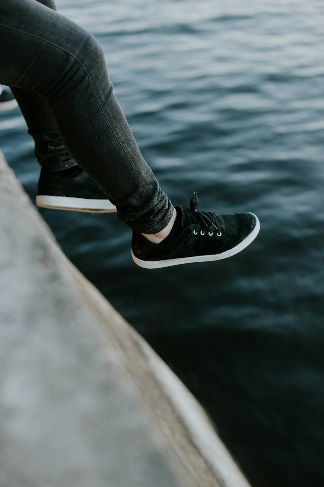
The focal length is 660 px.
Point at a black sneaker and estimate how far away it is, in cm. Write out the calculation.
Pixel: (197, 238)
Edge pixels: (132, 255), (259, 222)
Size in the image = sqrt((259 - 132)^2 + (255 - 222)^2) = 131 px
Physical size: about 28.3 cm
Distance = focal length * physical size / size in the image = 660 * 28.3 / 131 = 142.6 cm
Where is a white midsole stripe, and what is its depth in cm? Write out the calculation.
Pixel: (75, 203)
Edge pixels: (36, 200), (115, 207)
Size in the image = sqrt((115 - 36)^2 + (207 - 200)^2) = 79 px
Physical size: about 17.7 cm
Distance = focal length * physical size / size in the image = 660 * 17.7 / 79 = 147.9 cm
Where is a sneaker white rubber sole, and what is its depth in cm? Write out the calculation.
Pixel: (201, 257)
Edge pixels: (137, 265), (257, 234)
Size in the image = sqrt((257 - 137)^2 + (265 - 234)^2) = 124 px
Physical size: about 26.9 cm
Distance = focal length * physical size / size in the image = 660 * 26.9 / 124 = 143.2 cm
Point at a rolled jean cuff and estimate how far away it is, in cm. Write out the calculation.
Pixel: (149, 218)
Edge pixels: (118, 219), (173, 213)
Size in the image = sqrt((173 - 118)^2 + (219 - 213)^2) = 55 px
Physical size: about 10.7 cm
Distance = focal length * physical size / size in the image = 660 * 10.7 / 55 = 128.4 cm
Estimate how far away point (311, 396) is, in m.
1.363
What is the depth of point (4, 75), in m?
1.061
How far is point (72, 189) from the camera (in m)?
1.453
